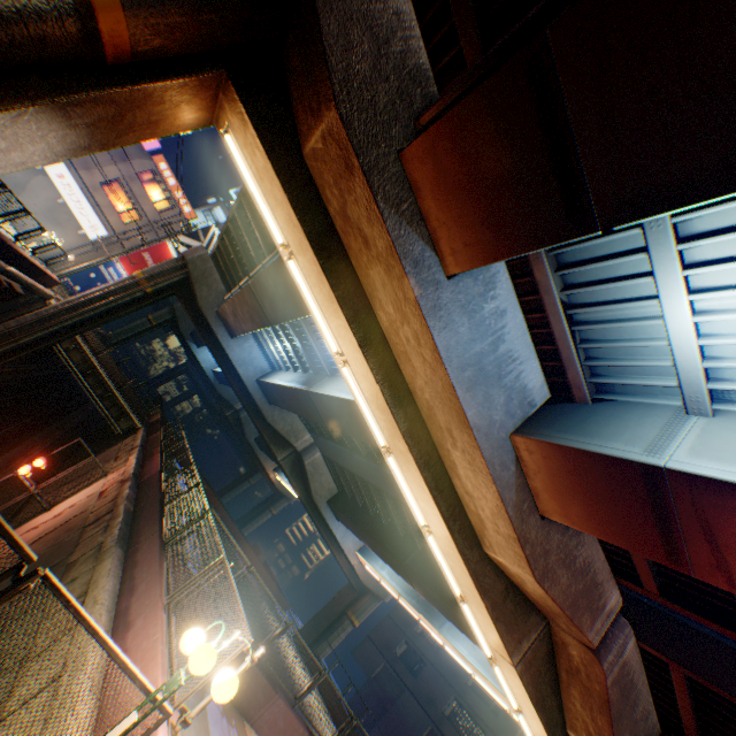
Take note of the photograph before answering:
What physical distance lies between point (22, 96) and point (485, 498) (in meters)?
9.65

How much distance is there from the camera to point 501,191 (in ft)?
15.9

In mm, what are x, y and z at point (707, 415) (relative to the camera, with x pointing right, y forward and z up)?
(5028, 5445, -706)

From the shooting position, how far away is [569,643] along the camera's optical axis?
9781 mm

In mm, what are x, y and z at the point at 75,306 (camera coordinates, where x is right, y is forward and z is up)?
(-17136, 21547, 3602)

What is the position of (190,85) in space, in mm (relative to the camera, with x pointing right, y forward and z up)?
(-2771, 5738, 4402)

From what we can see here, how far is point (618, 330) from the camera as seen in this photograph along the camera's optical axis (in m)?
6.23

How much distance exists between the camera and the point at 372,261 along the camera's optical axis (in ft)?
21.3

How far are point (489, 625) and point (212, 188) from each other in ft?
230

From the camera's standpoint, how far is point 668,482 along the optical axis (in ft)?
16.7

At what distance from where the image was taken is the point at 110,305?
891 inches

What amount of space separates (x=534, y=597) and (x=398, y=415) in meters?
6.11

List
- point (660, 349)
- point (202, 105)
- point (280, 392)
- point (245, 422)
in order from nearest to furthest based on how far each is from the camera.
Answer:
point (660, 349), point (202, 105), point (280, 392), point (245, 422)

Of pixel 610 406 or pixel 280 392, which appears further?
pixel 280 392

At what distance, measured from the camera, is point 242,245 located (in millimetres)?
18953

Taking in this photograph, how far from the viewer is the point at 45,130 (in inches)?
206

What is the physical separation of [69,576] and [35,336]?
18104 millimetres

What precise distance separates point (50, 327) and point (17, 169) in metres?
19.9

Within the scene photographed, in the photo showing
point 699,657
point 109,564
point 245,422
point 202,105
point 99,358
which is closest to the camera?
point 202,105

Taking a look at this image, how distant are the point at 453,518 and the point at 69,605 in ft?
22.7

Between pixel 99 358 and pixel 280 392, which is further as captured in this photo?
pixel 99 358

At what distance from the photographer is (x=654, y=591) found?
27.8ft

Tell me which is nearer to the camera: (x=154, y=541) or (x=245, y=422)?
(x=154, y=541)
